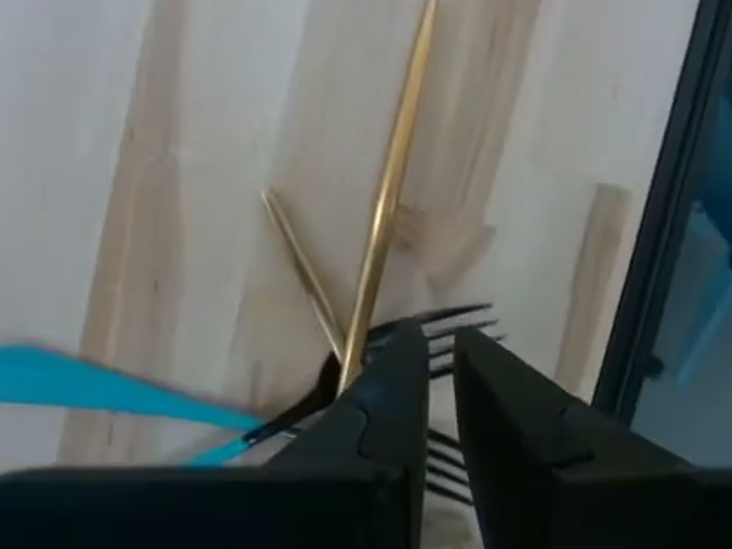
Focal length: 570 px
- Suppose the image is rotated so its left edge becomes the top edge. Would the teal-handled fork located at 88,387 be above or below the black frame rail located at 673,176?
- Above
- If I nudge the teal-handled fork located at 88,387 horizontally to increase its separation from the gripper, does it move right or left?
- Left
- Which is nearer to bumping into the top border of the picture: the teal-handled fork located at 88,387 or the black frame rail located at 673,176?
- The black frame rail
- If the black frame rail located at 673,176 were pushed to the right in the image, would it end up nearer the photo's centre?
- No
